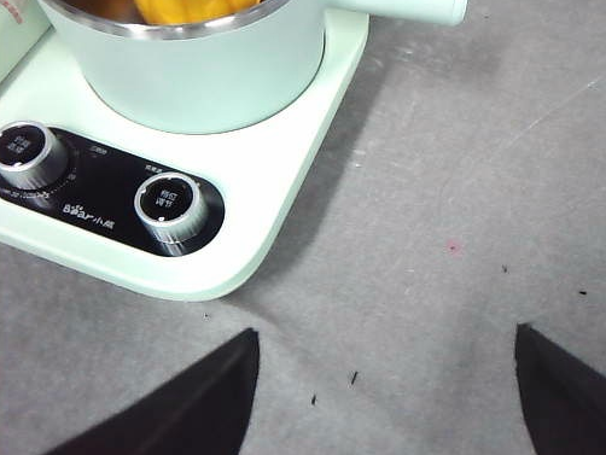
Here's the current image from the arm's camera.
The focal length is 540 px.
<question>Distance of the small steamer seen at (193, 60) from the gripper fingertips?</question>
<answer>0.207 m</answer>
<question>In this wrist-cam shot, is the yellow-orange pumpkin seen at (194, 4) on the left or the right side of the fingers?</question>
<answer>Left</answer>
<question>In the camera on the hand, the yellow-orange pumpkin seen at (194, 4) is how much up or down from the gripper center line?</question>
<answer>Up: 0.071 m</answer>
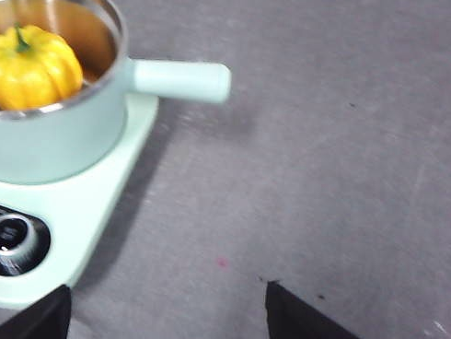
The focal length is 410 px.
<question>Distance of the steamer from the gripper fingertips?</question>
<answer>0.200 m</answer>
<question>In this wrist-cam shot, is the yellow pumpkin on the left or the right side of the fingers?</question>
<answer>Left</answer>
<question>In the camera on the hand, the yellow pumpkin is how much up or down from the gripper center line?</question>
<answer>Up: 0.049 m</answer>
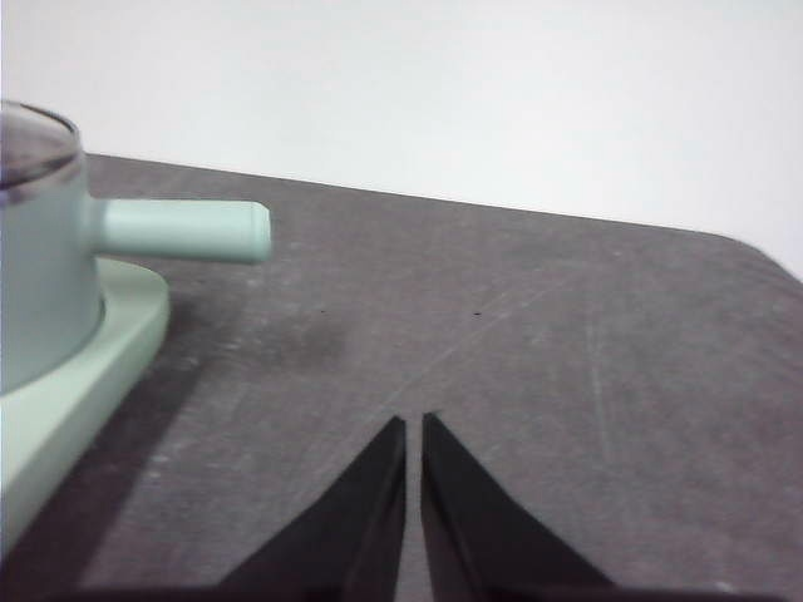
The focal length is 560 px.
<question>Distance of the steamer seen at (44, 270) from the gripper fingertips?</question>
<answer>0.197 m</answer>
